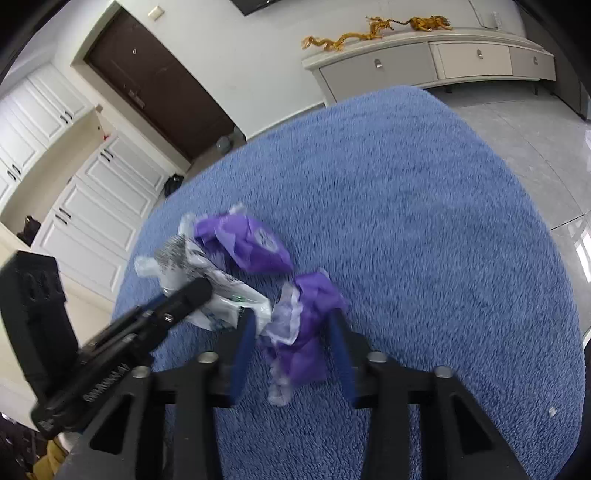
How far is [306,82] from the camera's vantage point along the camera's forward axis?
1.036 m

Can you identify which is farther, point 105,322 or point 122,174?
point 122,174

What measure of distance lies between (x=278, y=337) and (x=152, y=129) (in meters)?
2.473

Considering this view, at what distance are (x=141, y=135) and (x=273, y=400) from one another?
7.835 feet

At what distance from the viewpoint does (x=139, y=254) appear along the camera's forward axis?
1.166 feet

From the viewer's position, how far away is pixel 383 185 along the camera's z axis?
0.158 meters

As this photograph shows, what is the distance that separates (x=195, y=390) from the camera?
0.062 m

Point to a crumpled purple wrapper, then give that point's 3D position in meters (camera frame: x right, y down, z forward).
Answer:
(302,332), at (0.006, 0.040, 0.116)

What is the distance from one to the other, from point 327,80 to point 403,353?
1116mm

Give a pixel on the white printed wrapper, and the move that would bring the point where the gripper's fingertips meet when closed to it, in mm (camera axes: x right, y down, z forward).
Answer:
(222, 287), offset (-48, -16, 19)

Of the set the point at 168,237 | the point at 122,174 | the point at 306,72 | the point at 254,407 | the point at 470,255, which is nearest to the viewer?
the point at 470,255

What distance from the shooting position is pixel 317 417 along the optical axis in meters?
0.104

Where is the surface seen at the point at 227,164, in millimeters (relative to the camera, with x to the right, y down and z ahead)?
(-99, -143, 320)

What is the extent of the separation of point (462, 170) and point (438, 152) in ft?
0.093

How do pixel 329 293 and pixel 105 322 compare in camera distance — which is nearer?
pixel 329 293

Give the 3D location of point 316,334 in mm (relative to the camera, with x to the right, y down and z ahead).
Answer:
(14, 43, 120)

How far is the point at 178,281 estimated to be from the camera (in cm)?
15.1

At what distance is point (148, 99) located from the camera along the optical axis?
4.727 ft

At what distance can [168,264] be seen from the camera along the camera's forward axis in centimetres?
15.1
